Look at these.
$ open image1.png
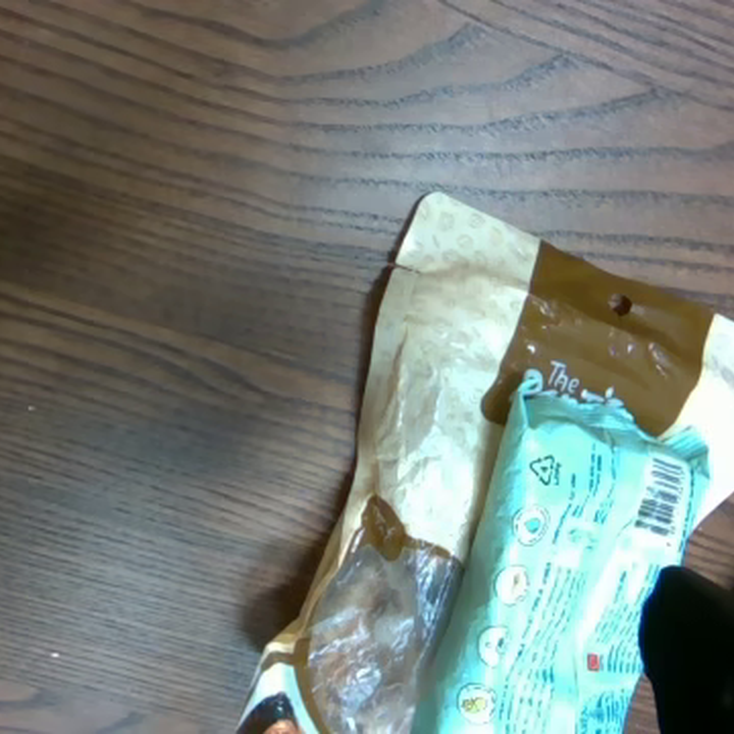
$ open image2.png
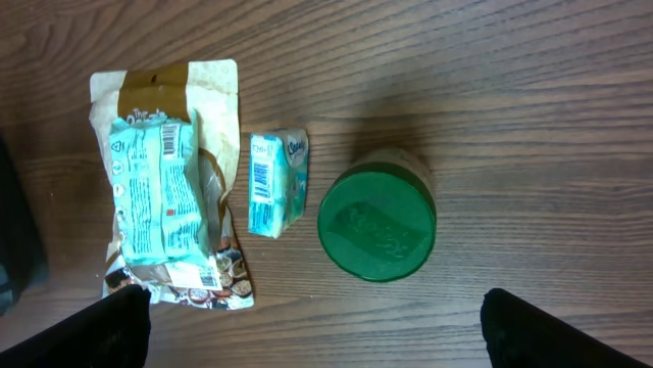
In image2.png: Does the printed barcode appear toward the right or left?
Left

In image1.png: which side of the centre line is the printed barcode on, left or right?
Right

